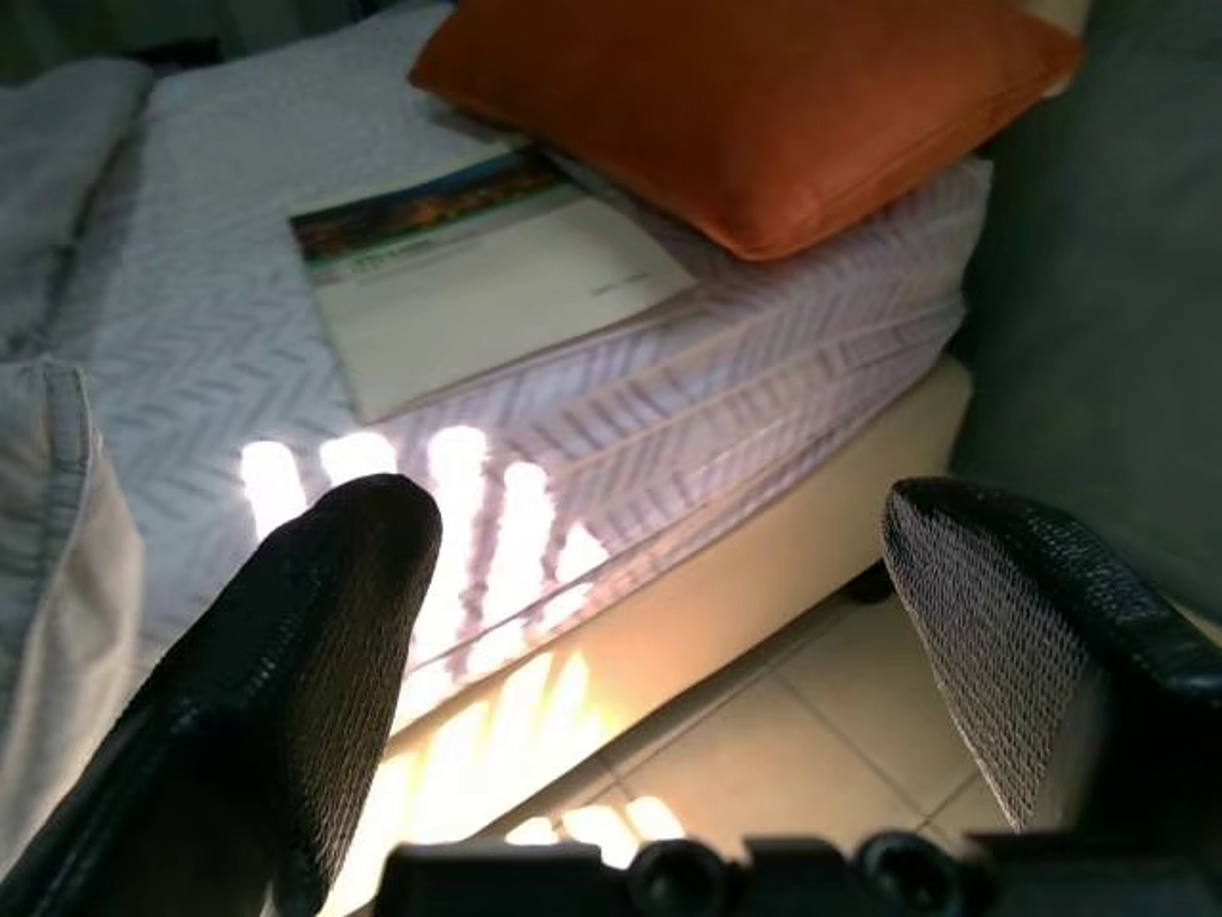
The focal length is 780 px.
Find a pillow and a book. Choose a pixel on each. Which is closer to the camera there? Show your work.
Pillow: at (770, 123), depth ≈ 40.3 cm
Book: at (464, 272), depth ≈ 49.5 cm
Depths: 40.3 < 49.5
Closer: pillow
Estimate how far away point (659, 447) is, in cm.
47.2
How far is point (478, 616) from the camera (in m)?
0.46
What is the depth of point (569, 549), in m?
0.47
